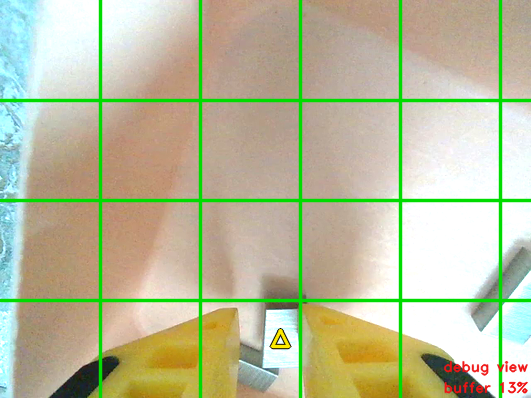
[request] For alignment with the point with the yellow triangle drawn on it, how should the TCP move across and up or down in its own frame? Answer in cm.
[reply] Roughly 0.3 centimeters right and 0.9 centimeters down.
